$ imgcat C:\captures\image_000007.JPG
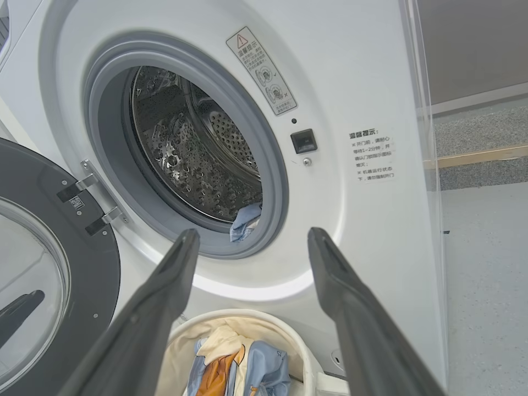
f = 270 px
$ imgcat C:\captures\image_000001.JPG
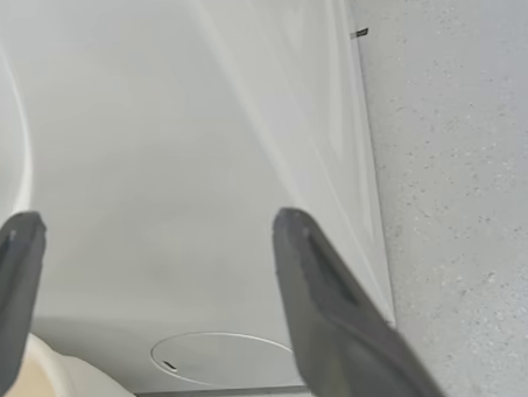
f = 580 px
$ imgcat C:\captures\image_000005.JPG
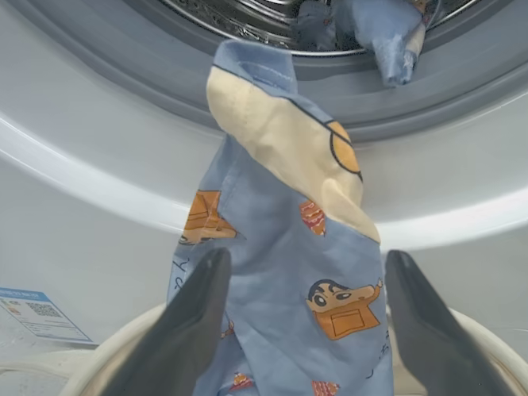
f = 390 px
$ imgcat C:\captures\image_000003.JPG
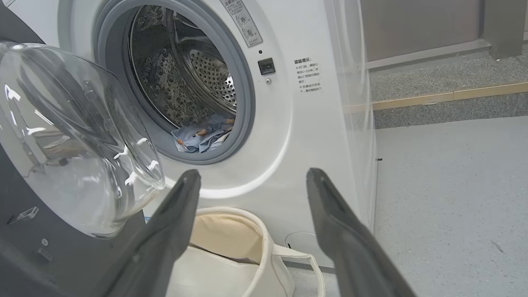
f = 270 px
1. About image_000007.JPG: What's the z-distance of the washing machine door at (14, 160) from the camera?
Around 38.2 cm
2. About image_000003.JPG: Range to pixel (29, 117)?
Around 30.9 cm
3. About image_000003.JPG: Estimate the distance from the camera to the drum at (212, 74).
Around 82.5 cm
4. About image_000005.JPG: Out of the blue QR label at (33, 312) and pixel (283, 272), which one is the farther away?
The blue QR label at (33, 312)
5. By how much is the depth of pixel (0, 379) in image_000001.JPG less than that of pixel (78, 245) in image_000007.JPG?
36.7 cm
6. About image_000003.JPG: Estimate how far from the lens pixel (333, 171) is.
Around 43.2 cm
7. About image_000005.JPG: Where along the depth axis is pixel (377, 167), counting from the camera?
Around 23.0 cm
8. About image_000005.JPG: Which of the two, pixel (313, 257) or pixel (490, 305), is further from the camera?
Pixel (490, 305)
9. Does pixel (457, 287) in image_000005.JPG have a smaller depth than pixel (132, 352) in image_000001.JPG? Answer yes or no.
Yes
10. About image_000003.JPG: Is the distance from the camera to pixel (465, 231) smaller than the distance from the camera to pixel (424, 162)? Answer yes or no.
Yes
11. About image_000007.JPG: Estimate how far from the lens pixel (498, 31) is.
Around 80.1 cm
